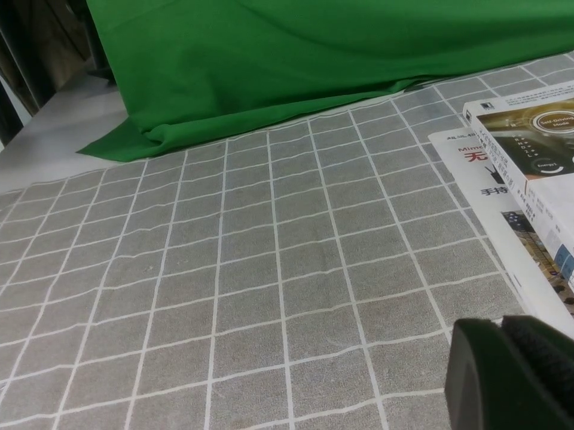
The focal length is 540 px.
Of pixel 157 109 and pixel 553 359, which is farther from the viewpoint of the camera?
pixel 157 109

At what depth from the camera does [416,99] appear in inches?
22.03

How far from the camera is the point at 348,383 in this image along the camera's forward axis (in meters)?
0.283

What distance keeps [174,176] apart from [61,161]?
204 millimetres

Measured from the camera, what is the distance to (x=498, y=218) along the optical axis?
0.363 metres

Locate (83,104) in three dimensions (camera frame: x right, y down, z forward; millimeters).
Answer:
(-321, -174, 860)

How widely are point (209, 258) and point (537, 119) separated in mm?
255

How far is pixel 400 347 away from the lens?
0.295 meters

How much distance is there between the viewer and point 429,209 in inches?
15.59

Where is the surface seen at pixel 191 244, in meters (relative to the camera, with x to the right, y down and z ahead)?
(-0.078, 0.024, 0.441)

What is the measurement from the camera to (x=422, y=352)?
0.945 ft

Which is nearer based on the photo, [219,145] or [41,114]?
[219,145]

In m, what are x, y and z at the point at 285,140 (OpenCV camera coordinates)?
(-0.002, -0.077, 0.561)

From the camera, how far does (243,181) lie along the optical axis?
51.0 centimetres

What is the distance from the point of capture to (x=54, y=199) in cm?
58.5

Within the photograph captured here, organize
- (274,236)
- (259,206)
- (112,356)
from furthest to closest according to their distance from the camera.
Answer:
(259,206) > (274,236) > (112,356)

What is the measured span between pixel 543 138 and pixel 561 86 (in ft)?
0.280

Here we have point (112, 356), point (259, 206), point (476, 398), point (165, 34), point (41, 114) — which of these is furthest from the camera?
point (41, 114)

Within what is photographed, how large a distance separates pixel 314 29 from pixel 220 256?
0.917ft

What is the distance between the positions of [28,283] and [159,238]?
0.113 meters

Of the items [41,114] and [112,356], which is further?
[41,114]

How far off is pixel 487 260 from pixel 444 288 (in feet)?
0.115

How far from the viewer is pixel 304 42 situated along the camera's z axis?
57.3 cm
